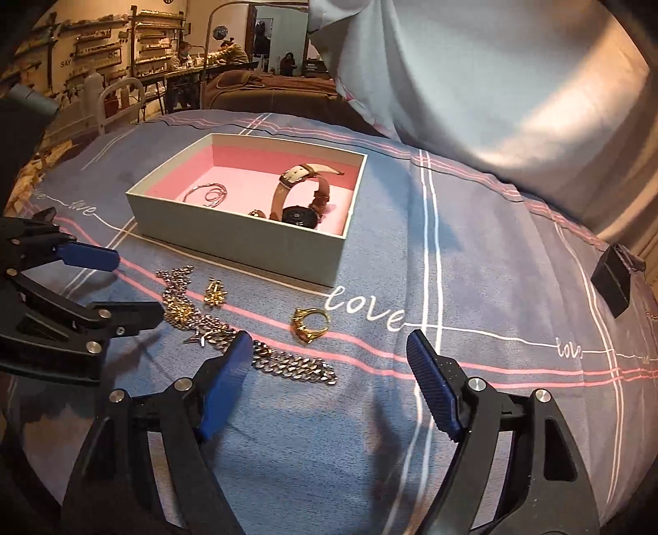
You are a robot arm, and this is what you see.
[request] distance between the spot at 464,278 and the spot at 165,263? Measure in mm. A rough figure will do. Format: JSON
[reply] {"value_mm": 276}
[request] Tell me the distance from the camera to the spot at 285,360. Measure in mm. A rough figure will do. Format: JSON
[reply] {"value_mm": 148}
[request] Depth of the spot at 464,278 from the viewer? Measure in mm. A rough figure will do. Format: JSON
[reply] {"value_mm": 224}
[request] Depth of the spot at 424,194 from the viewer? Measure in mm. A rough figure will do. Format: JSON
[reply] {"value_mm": 314}
